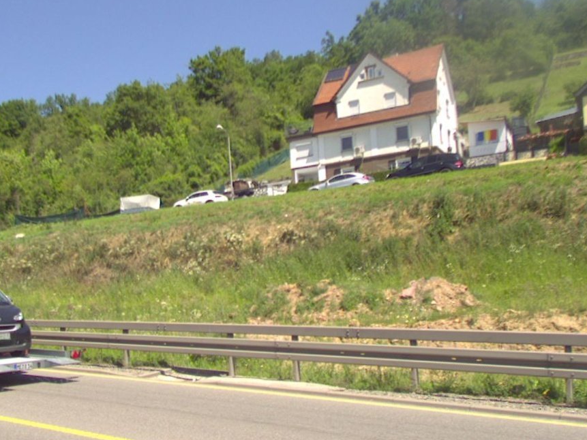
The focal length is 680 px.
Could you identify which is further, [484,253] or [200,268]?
[200,268]

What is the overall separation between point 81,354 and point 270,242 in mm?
23639

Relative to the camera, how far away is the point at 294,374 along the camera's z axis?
12983 mm

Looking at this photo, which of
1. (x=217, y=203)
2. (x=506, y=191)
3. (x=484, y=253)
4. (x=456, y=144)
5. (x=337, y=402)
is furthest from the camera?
(x=456, y=144)

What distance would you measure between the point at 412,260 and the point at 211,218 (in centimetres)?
1651

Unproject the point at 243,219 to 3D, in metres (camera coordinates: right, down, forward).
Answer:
(-2.88, -0.02, 38.78)

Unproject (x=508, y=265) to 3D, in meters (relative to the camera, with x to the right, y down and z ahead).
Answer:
(7.60, 1.64, 26.05)

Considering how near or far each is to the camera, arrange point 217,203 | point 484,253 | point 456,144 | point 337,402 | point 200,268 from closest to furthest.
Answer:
point 337,402 → point 484,253 → point 200,268 → point 217,203 → point 456,144

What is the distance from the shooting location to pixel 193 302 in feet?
89.8

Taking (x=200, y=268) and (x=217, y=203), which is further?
(x=217, y=203)

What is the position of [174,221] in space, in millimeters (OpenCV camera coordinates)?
(-7265, 5, 41304)

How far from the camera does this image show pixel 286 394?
9.98m

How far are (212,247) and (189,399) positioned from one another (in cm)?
2650

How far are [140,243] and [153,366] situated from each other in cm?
2633

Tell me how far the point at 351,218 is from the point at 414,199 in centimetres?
314

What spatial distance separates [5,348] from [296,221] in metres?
31.4

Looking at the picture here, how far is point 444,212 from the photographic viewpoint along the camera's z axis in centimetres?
3134

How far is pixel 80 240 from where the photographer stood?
4245cm

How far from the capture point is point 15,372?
5629 mm

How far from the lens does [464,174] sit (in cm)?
3724

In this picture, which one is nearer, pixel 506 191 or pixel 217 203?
pixel 506 191

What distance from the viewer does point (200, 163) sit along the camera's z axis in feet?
246

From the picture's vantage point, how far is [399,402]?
358 inches
